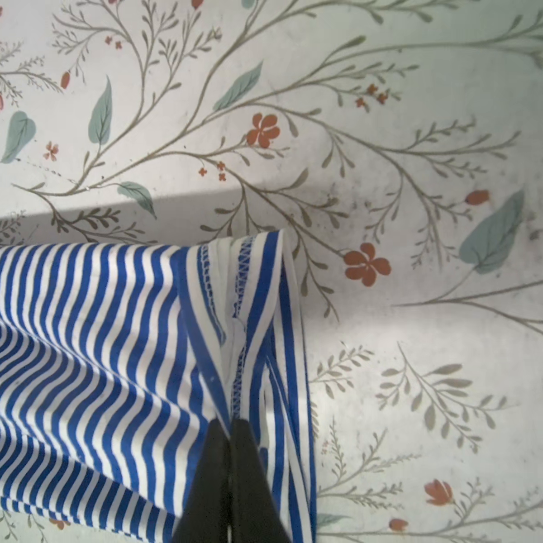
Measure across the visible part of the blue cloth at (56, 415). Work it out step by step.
Physical size ≈ 15.2 cm
Edge pixels: (56, 518), (57, 244)
Size in pixels = √((57 − 56)² + (518 − 244)²) = 274 px
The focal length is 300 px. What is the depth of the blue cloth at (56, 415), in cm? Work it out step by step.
Distance from the camera = focal length × physical size ÷ size in pixels = 300 × 15.2 ÷ 274 = 16.6 cm
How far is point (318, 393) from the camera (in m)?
0.150
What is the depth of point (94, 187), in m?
0.173
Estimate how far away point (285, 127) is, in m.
0.142
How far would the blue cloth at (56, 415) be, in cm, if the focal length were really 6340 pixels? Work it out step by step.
Distance from the camera = focal length × physical size ÷ size in pixels = 6340 × 15.2 ÷ 274 = 351.7 cm
